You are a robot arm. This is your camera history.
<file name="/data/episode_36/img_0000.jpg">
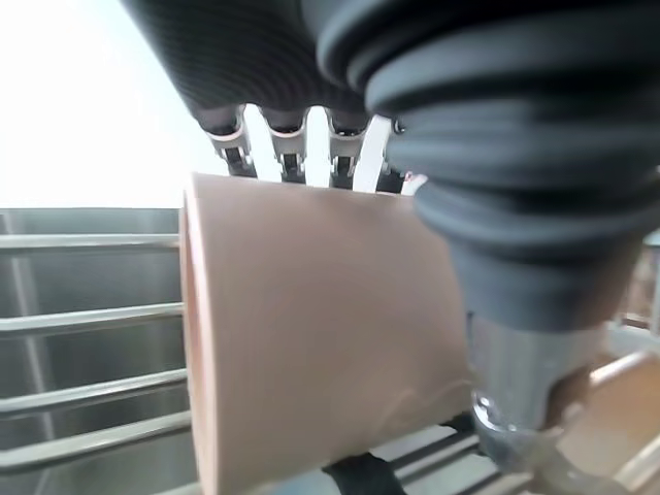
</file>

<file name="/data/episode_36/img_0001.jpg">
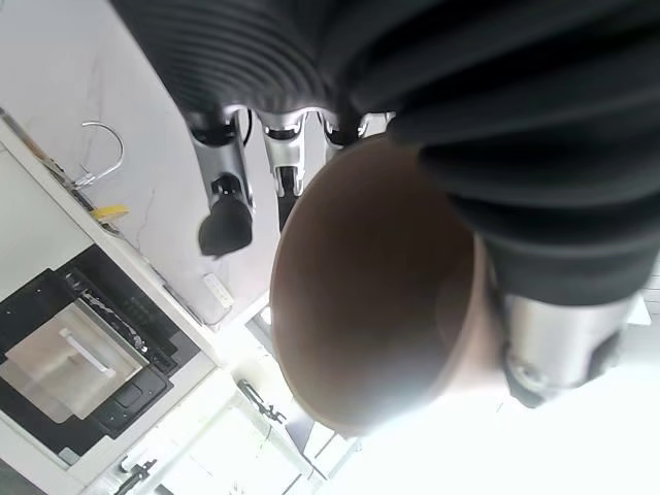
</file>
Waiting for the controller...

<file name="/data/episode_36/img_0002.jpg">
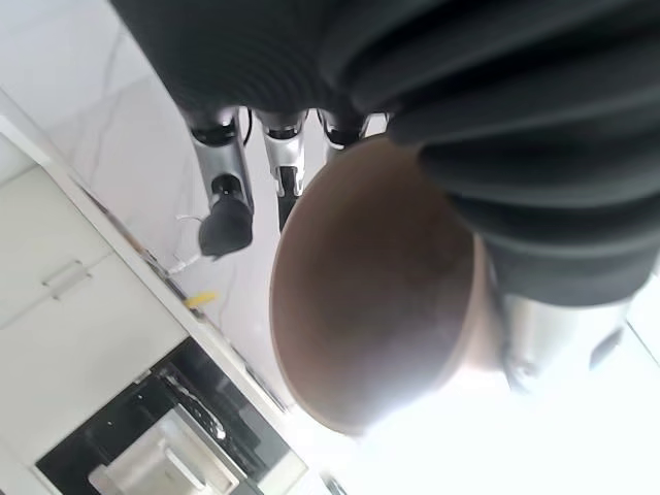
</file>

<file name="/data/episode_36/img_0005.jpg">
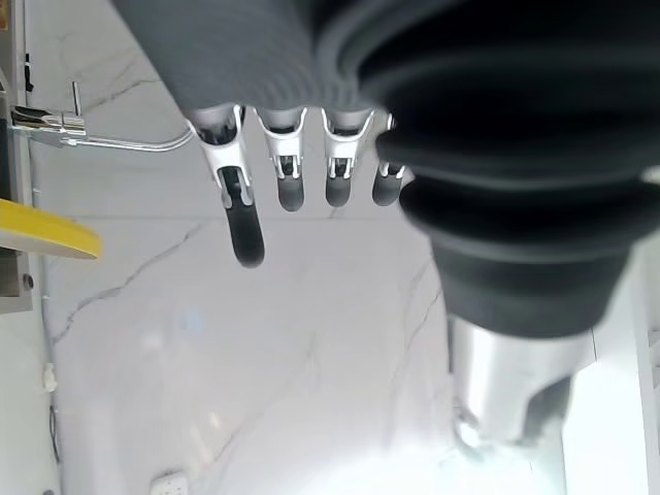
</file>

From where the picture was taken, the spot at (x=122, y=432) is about 65.4 centimetres away.
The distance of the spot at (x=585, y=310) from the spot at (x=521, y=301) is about 1.3 centimetres.
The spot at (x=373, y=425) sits 94.3 centimetres from the camera.
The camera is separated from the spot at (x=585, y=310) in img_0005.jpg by 6.7 centimetres.
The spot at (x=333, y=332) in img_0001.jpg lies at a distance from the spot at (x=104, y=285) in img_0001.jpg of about 137.9 centimetres.
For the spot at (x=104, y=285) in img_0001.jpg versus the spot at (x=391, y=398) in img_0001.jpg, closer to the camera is the spot at (x=391, y=398) in img_0001.jpg.
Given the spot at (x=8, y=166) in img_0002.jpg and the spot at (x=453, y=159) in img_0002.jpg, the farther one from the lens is the spot at (x=8, y=166) in img_0002.jpg.
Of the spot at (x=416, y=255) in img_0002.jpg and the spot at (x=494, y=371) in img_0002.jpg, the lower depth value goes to the spot at (x=494, y=371) in img_0002.jpg.
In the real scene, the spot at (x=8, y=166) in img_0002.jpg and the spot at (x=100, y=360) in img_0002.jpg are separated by 78.9 centimetres, point to point.
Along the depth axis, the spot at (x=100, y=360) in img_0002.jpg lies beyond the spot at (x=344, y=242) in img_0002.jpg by 102.0 centimetres.
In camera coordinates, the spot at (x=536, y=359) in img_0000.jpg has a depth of 7.0 centimetres.
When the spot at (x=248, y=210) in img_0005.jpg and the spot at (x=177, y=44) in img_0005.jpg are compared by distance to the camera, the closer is the spot at (x=177, y=44) in img_0005.jpg.
